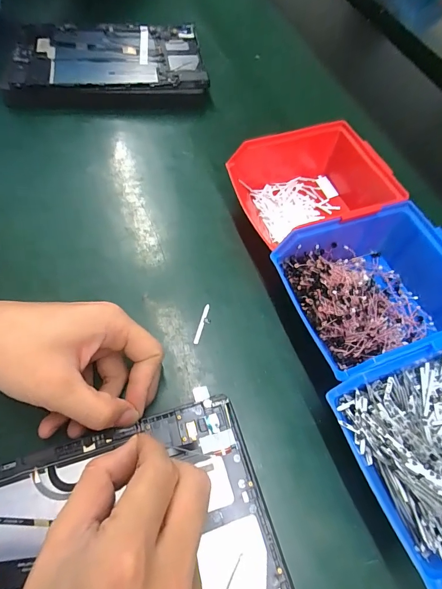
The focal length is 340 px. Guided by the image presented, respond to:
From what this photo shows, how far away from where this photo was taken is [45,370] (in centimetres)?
19.4

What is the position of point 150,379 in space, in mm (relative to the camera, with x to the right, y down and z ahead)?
(-49, 58, 233)

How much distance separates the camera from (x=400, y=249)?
32.6cm

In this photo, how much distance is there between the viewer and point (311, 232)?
288mm

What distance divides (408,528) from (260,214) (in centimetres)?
28.0

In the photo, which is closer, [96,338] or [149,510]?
[149,510]

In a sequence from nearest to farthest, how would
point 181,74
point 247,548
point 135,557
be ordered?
1. point 135,557
2. point 247,548
3. point 181,74

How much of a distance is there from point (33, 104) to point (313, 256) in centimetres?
40.3

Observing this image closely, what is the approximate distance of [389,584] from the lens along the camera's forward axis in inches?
8.64

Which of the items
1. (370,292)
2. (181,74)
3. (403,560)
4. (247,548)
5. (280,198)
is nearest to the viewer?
(247,548)

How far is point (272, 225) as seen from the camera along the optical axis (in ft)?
1.146

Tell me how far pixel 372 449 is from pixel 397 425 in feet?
0.086

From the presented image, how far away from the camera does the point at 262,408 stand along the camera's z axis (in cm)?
26.8

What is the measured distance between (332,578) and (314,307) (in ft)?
0.591

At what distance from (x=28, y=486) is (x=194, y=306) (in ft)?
0.568

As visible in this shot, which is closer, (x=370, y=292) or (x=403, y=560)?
(x=403, y=560)

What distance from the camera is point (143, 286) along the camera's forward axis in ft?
1.037

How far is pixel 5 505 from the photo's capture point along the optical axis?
8.07 inches

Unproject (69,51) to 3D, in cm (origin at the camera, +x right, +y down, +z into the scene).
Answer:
(-20.2, -32.4, 45.5)

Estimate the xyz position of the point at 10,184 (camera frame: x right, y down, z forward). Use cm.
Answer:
(-22.6, -11.8, 36.6)

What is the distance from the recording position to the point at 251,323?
0.304 meters

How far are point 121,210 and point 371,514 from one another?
34.3 centimetres

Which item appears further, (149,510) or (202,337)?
(202,337)
